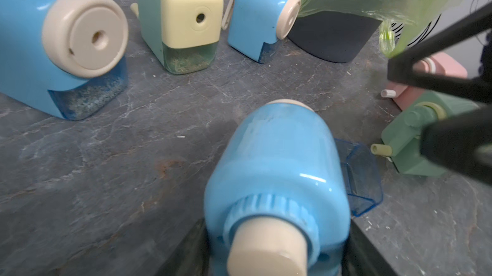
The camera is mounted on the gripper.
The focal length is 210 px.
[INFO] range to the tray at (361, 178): 21 cm.
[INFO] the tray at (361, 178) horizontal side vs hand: Right.
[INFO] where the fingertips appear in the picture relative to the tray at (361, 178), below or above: Below.
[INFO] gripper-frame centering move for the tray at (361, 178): Right by 9 cm, then down by 6 cm.
